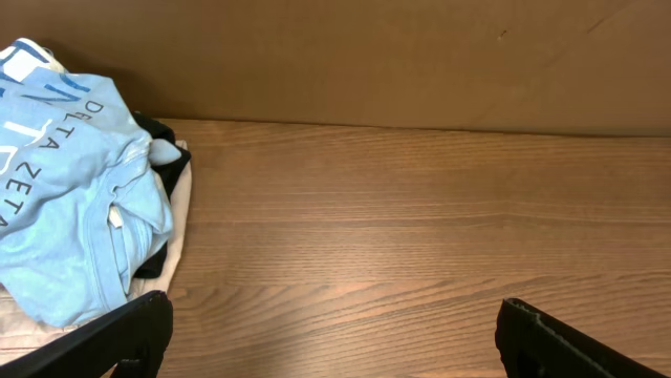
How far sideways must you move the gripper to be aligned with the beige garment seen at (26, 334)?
That's 300 mm left.

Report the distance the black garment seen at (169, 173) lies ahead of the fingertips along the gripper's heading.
315 mm from the fingertips.

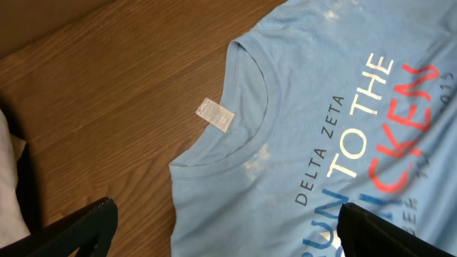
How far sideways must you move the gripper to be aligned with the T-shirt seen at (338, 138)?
That's 139 mm right.

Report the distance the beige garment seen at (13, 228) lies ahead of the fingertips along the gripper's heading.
102 mm from the fingertips.

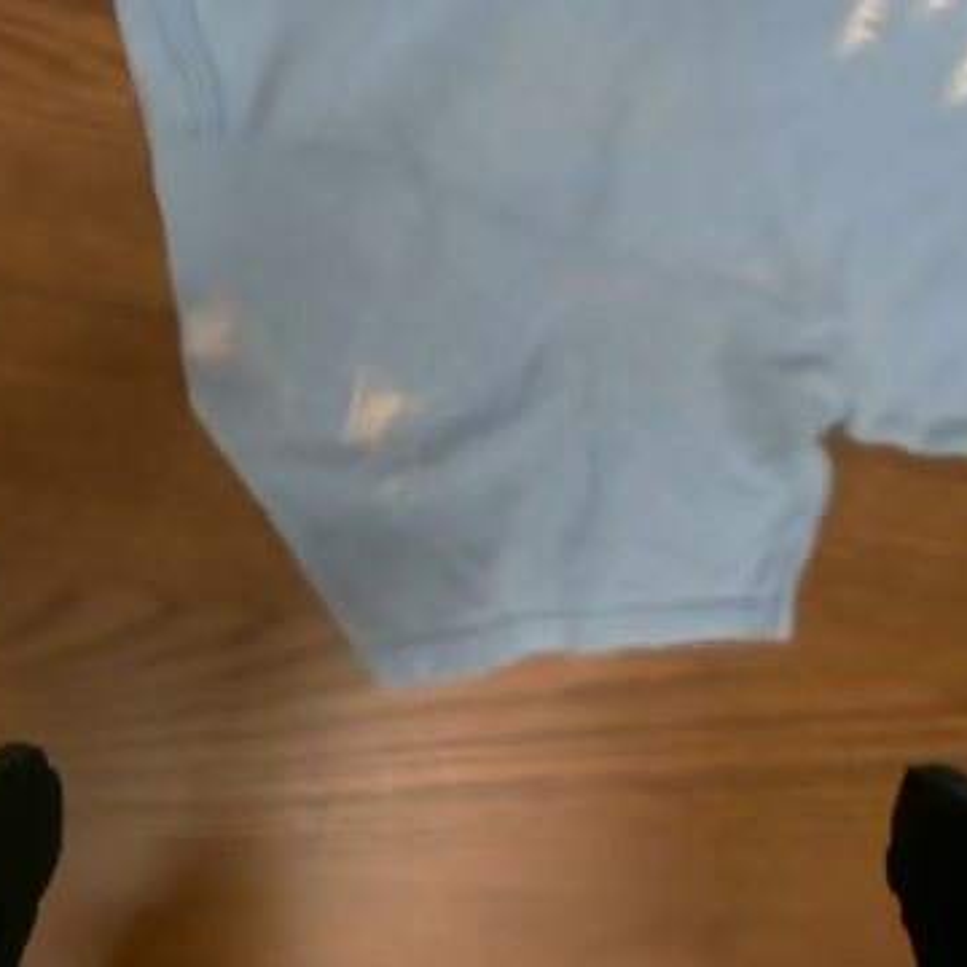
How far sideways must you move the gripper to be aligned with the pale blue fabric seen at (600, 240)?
That's 36 mm right.

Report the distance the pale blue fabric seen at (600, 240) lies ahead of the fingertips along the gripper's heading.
201 mm from the fingertips.

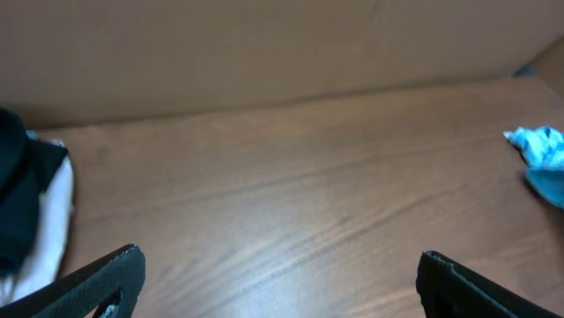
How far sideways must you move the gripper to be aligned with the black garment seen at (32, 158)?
That's 286 mm left.

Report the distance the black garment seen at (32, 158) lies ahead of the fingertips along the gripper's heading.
219 mm from the fingertips.

